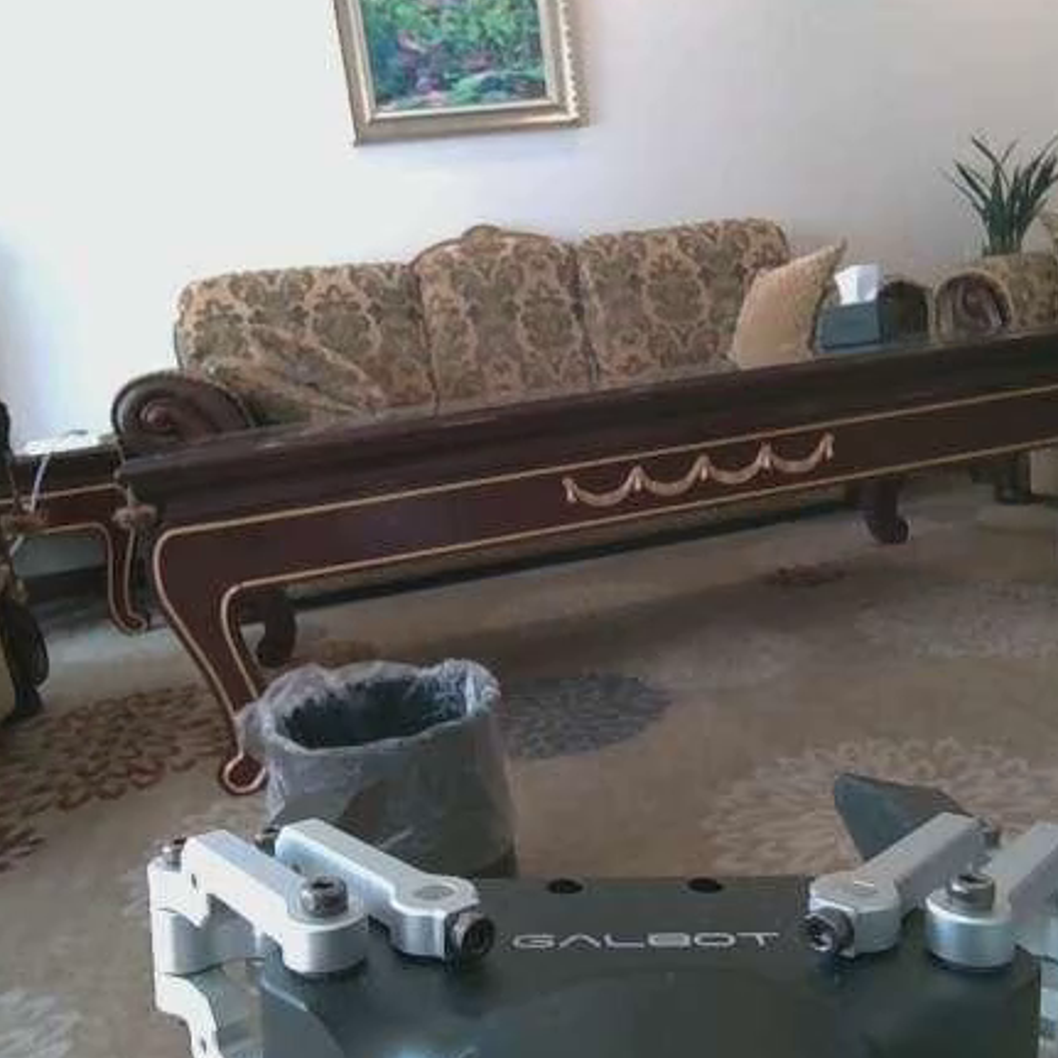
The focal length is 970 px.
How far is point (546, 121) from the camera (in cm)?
320.1
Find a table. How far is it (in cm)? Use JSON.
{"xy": [634, 462], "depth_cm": 142.5}
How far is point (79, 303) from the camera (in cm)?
298.8
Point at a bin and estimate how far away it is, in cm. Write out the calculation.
Pixel: (376, 757)
Edge pixels: (267, 772), (505, 765)
Apparent size = √((505 - 267)² + (772 - 765)²) = 238 px
Physical size ≈ 21.2 cm
Distance = focal length × physical size / apparent size = 970 × 21.2 / 238 = 86.4 cm
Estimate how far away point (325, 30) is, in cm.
300.9
